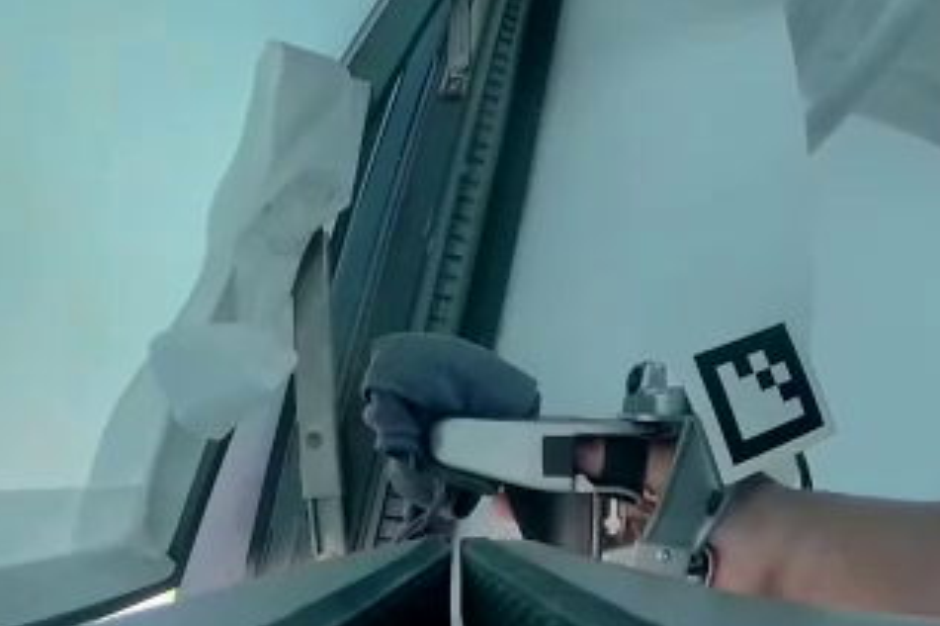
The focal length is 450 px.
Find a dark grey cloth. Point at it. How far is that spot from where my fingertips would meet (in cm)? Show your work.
Where the fingertips would meet: at (481, 525), depth ≈ 11.0 cm
Dark grey cloth: at (422, 375), depth ≈ 22.1 cm
Forward = object depth - fingertip depth = 22.1 - 11.0 = 11.1 cm
Right of the fingertips ≈ -2.2 cm
Down from the fingertips ≈ -2.6 cm
Straight-line distance = sqrt(forward^2 + right^2 + down^2) = sqrt(11.1^2 + (-2.2)^2 + (-2.6)^2) = 11.6 cm
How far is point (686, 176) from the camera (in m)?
0.352
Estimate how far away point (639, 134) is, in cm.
36.8
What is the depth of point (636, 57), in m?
0.388
